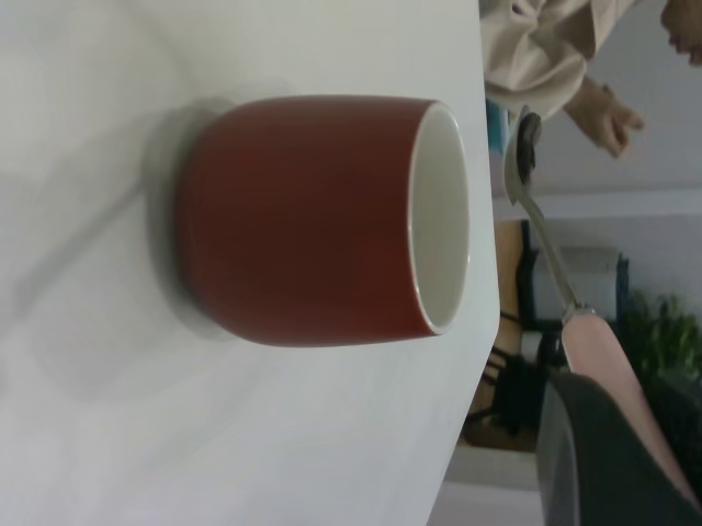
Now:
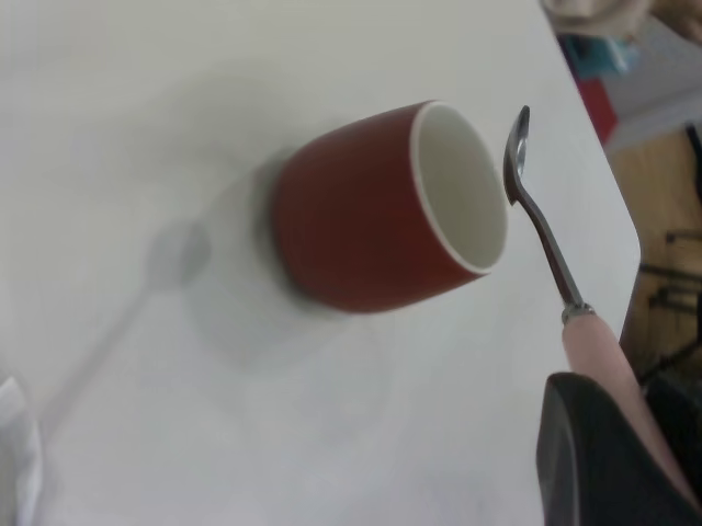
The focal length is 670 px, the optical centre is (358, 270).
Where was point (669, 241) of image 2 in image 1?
hidden
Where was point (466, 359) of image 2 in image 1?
[340, 416]
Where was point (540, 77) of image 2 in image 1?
[465, 129]
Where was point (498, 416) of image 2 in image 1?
[353, 488]
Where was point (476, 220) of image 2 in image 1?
[438, 267]
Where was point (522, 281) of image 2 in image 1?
hidden
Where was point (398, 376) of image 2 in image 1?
[269, 425]
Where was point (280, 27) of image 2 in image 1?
out of view
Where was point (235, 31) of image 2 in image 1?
out of view
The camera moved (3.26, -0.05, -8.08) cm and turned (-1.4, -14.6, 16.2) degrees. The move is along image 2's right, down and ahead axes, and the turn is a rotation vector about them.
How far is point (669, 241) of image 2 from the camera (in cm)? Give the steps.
In image 1: hidden, so can't triangulate
Depth by eye ≈ 356.9 cm
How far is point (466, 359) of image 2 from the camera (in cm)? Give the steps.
In image 1: (340, 416)
Lens distortion: small
With the camera's turn undone = (340, 416) rotated by (1.4, 14.6, -16.2) degrees = (552, 378)
Parallax in x = 552 − 466 = 86 px
Pixels from centre = 552 − 358 = 194 px
Depth = (focal length × move right − pixels from centre × move ahead) ÷ parallax = (670 × 3.26 − 194 × (-8.08)) ÷ 86 = (2184.2 − (-1567.52)) ÷ 86 = 3751.72 ÷ 86 = 43.6 cm
